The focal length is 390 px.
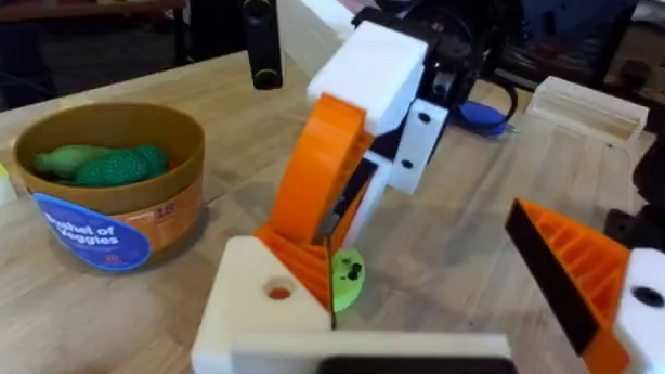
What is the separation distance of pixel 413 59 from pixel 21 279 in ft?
1.134

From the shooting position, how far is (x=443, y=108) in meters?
0.218

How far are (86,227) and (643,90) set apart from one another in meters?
1.877

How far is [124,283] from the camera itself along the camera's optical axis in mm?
326

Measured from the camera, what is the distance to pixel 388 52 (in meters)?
0.172

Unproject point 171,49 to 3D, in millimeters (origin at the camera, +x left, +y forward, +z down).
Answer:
(1229, 3015, -1050)

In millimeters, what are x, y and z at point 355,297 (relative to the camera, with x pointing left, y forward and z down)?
(-20, 337, 95)

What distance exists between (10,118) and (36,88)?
1.011 metres

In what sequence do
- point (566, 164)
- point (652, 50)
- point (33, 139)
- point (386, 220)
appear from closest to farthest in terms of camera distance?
1. point (33, 139)
2. point (386, 220)
3. point (566, 164)
4. point (652, 50)

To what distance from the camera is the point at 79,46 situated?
111.84 inches

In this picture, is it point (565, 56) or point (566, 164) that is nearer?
point (566, 164)

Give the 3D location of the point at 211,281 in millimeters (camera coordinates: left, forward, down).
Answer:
(105, 340, 82)

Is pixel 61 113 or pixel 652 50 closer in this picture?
pixel 61 113

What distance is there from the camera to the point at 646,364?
91 mm

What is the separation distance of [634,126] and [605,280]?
0.752 m

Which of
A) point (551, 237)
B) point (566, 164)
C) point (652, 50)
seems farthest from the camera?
point (652, 50)

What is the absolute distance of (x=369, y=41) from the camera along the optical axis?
0.176 meters

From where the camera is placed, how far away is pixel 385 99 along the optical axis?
152 mm

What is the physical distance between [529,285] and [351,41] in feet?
1.076

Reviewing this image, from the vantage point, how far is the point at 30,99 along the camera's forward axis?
1303mm

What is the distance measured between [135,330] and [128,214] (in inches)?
3.46

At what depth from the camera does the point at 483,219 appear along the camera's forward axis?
1.542 feet

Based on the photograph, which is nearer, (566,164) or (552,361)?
(552,361)
